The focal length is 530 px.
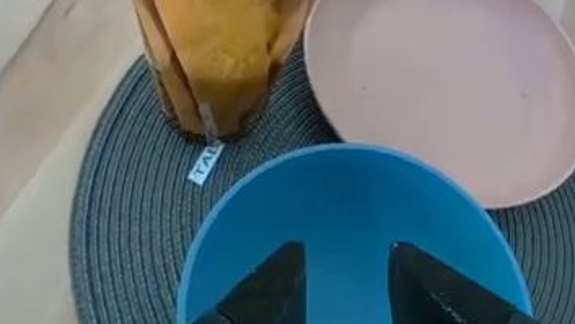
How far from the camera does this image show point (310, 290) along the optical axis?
280 millimetres

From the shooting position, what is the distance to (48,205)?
0.282m

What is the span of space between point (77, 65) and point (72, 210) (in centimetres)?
9.2

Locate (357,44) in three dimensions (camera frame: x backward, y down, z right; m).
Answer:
(-0.355, -0.079, 0.047)

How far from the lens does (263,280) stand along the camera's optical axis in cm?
8.5

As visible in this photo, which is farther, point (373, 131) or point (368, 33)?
point (368, 33)

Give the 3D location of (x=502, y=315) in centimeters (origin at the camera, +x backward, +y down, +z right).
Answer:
(-7.1, 2.1, 2.9)

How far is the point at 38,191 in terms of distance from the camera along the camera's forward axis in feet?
0.932

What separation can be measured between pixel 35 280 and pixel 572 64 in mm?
361

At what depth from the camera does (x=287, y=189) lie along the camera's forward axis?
24.2 cm

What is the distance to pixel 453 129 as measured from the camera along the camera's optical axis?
0.343 meters

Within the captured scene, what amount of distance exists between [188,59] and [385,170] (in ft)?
0.338

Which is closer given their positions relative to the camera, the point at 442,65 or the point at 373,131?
the point at 373,131

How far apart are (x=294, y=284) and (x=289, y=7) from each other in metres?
0.148

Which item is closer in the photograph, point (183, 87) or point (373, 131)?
point (183, 87)

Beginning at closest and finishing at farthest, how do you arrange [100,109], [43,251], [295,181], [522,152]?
1. [295,181]
2. [43,251]
3. [100,109]
4. [522,152]

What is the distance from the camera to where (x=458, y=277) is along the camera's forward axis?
3.36 inches

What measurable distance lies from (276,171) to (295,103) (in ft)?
0.360

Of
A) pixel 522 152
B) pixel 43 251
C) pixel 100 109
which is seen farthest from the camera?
pixel 522 152

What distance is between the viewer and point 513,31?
384 millimetres

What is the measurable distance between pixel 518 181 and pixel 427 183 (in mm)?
114

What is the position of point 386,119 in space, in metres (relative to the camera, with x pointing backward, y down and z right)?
(-0.336, -0.027, 0.063)

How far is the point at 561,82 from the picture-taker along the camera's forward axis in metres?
0.362
